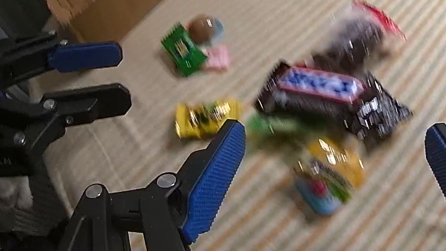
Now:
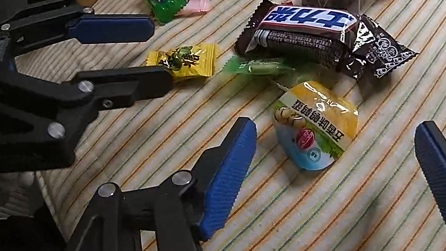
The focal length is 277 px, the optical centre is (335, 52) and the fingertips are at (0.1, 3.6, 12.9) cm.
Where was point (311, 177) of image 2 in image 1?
[325, 217]
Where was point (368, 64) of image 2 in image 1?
[372, 123]
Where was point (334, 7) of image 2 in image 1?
[342, 72]
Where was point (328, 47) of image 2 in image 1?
[338, 112]
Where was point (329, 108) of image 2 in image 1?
[338, 160]
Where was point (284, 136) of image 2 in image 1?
[302, 186]
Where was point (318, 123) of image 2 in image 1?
[330, 173]
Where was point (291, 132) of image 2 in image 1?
[308, 182]
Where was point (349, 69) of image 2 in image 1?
[356, 130]
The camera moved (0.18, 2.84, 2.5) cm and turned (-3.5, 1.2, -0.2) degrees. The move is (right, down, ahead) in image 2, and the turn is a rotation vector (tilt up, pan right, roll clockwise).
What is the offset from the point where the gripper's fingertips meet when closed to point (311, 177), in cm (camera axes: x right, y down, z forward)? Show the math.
In image 1: (325, 217)
Lens distortion: too large to triangulate
Estimated depth ≈ 12.7 cm
Right of the camera ≈ -1.1 cm
Down from the camera ≈ 6.2 cm
Offset = (right, down, depth) − fingertips = (-1.1, 6.2, 12.7) − (0.1, 3.6, 12.9) = (-1.2, 2.6, -0.2) cm
Would the fingertips close on that exact spot? no
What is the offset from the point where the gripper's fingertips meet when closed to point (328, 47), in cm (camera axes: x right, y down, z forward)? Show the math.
In image 1: (338, 112)
Lens distortion: small
Corrected for the turn = (338, 112) rotated by (3.5, -1.2, 0.2) degrees = (332, 94)
Disparity in y = 94 − 47 = 47 px
Pixels from centre = 94 − 52 = 42 px
Depth = (focal length × move down − pixels from centre × move ahead) ÷ disparity = (277 × 2.84 − 42 × 2.5) ÷ 47 = (786.68 − 105) ÷ 47 = 681.68 ÷ 47 = 14.5 cm
Right of the camera = (x − centre x) × depth ÷ focal length = (328 − 335) × 14.5 ÷ 277 = -0.4 cm
Down from the camera = (y − centre y) × depth ÷ focal length = (47 − 52) × 14.5 ÷ 277 = -0.3 cm
Offset = (right, down, depth) − fingertips = (-0.4, -0.3, 14.5) − (0.1, 3.6, 12.9) = (-0.5, -3.9, 1.6) cm
Would the fingertips close on that exact spot? no
